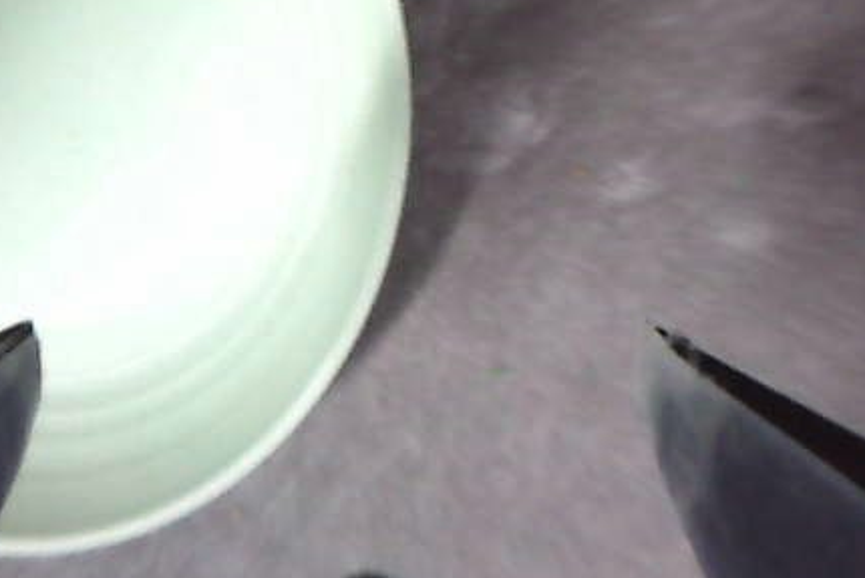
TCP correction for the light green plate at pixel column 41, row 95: left: 7 cm, up: 1 cm
